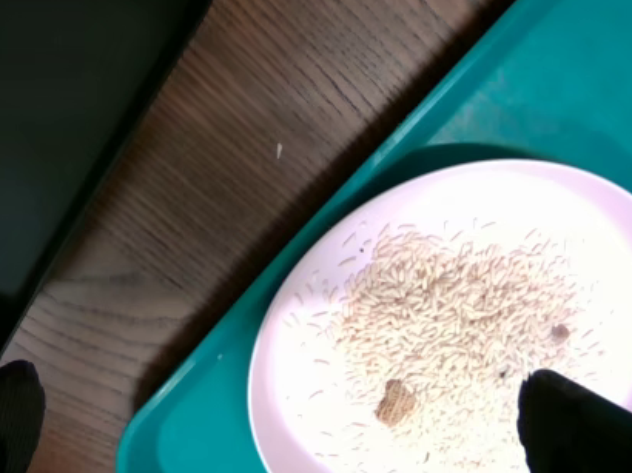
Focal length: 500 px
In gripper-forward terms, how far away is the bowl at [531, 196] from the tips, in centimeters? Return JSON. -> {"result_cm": 10.3}
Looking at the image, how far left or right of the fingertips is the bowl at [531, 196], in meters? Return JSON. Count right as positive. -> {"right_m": 0.094}
